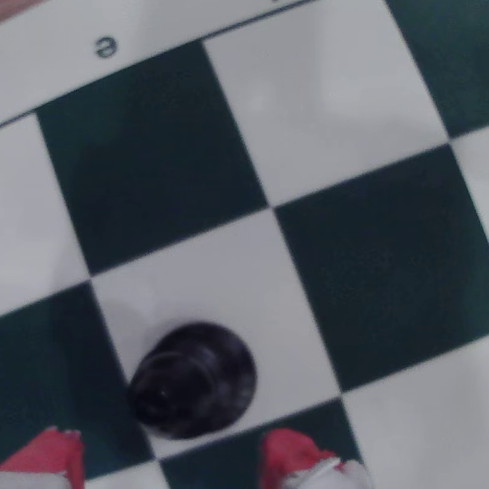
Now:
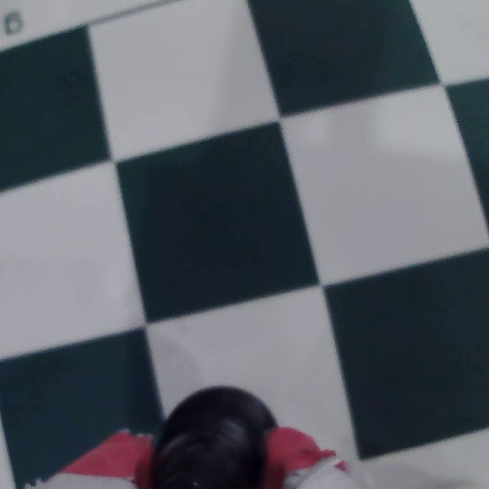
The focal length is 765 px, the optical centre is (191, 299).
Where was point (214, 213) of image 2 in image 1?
[37, 389]
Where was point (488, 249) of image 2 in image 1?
[337, 396]
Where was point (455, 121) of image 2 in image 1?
[289, 251]
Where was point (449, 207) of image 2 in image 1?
[287, 355]
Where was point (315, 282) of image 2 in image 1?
[148, 453]
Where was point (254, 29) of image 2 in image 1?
[52, 170]
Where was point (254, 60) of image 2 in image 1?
[56, 209]
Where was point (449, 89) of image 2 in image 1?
[280, 211]
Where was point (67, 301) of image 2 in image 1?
out of view
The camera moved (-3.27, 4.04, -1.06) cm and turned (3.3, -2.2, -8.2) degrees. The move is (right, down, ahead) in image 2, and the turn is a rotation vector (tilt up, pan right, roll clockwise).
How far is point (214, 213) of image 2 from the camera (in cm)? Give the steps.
Match in image 1: (37, 389)
Lens distortion: small
Corrected for the turn = (37, 389) rotated by (-3.3, 2.2, 8.2) degrees = (52, 412)
Parallax in y = 412 - 213 = 199 px
Pixels from centre = 412 - 299 = 113 px
Depth = (focal length × move down - pixels from centre × move ahead) / parallax = (765 × 4.04 - 113 × (-1.06)) / 199 = (3090.6 - (-119.78)) / 199 = 3210.38 / 199 = 16.1 cm
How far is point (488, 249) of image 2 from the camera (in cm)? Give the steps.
Match in image 1: (337, 396)
Lens distortion: too large to triangulate
Depth by eye ≈ 14.7 cm
